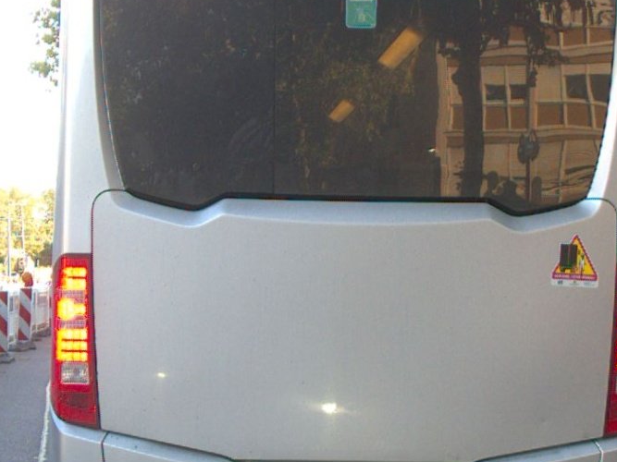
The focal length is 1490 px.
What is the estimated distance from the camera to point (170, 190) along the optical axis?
19.8 ft

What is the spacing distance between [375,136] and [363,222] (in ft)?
1.10

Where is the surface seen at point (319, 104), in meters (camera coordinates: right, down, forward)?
(0.04, -0.49, 6.13)

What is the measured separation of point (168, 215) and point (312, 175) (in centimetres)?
60

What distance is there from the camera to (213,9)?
6.13 meters

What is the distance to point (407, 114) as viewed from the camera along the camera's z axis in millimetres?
6132

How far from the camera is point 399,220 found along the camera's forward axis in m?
6.06

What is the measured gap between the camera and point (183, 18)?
6085mm

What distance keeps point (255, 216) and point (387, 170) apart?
0.57 meters

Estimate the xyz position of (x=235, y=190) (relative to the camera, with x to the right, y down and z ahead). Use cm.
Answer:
(-30, -15, 602)

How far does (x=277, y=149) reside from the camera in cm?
609

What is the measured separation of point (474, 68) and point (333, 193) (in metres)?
0.75

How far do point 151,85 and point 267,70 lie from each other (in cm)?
48

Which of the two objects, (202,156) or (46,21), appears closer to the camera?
(202,156)

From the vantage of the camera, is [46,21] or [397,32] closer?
[397,32]

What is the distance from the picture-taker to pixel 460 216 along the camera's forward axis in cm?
614

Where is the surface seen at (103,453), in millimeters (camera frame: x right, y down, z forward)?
(-836, 862, 6009)

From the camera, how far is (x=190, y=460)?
6.00 m

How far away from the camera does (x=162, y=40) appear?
6.10 meters

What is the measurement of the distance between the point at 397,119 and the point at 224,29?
791 mm
